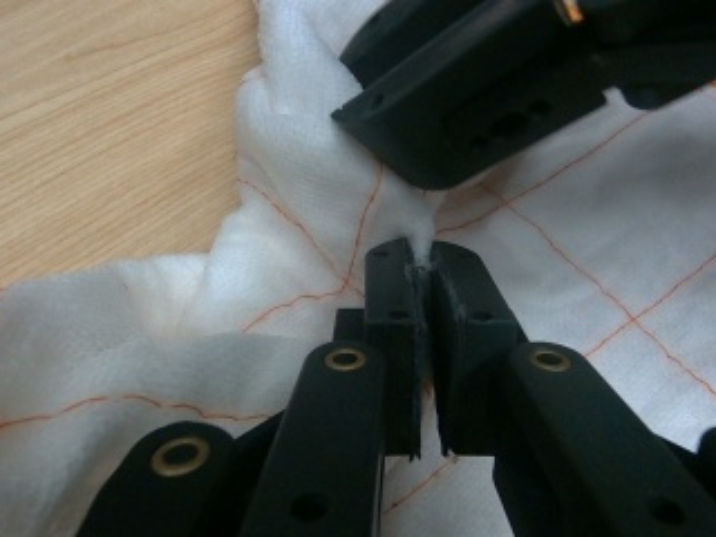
How far away does the cloth at pixel [625, 224] sit from the point where this was shot? Give it in millimetres.
Answer:
132 millimeters.
Is it pixel [52, 146] or pixel [211, 298] that's closer to the camera?
Answer:
The closer one is pixel [211, 298].
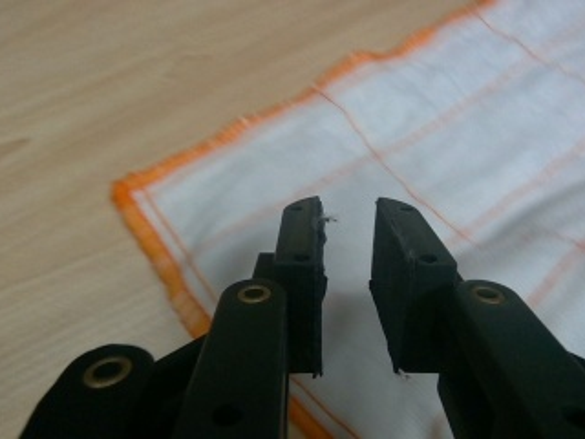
How far away does pixel [521, 92] sit from the point where this was shot? Give it in millimetres.
Answer:
169 millimeters.
Is it pixel [169, 299] or the cloth at pixel [509, 138] that's closer to the camera?
Answer:
The closer one is pixel [169, 299].
